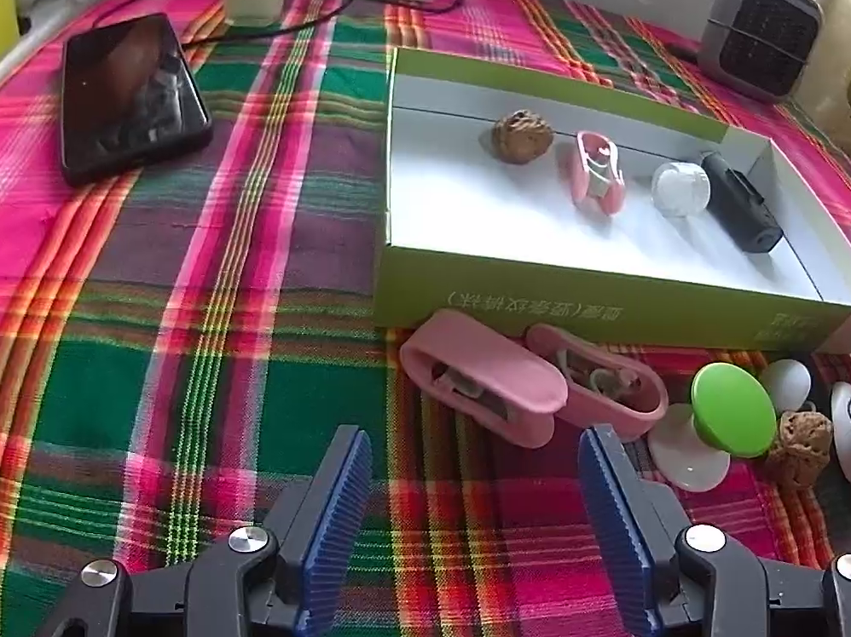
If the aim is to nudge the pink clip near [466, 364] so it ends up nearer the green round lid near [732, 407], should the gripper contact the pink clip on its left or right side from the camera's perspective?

left

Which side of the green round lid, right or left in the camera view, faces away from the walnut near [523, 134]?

right

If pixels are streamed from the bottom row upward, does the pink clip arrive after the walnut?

no

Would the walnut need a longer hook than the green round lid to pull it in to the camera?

yes

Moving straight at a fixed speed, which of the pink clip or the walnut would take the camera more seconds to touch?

the walnut

